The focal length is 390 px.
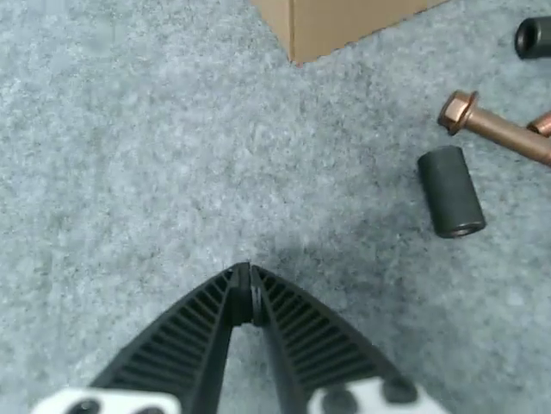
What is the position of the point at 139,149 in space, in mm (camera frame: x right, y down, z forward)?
(-64, -27, 185)

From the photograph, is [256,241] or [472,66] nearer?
[256,241]

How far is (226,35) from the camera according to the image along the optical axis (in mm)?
206

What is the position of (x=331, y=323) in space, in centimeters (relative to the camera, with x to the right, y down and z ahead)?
(1.4, 2.8, 9.4)

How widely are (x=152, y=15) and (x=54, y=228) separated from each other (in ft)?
0.409

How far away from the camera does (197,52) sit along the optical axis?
0.667ft

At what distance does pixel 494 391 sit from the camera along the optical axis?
14.2cm

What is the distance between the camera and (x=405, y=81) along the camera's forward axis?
0.190 metres

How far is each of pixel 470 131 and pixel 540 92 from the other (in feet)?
0.144

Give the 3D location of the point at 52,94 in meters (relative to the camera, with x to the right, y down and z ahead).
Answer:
(-0.113, -0.057, 0.199)

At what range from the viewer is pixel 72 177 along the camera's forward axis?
18.3 centimetres

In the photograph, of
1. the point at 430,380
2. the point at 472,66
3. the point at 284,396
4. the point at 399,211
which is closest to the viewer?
the point at 284,396

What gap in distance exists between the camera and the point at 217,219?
0.172 meters

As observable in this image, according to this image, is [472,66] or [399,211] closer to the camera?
[399,211]

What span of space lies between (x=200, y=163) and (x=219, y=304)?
0.294 feet

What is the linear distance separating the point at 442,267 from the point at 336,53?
0.116 meters

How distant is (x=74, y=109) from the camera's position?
0.641 ft

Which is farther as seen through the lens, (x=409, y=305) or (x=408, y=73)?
(x=408, y=73)

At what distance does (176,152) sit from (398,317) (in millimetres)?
121

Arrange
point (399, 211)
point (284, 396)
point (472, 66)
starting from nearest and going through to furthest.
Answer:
point (284, 396) < point (399, 211) < point (472, 66)

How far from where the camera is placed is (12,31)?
21.6 centimetres

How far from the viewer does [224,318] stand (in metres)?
0.100

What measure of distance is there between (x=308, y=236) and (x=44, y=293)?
0.375 feet
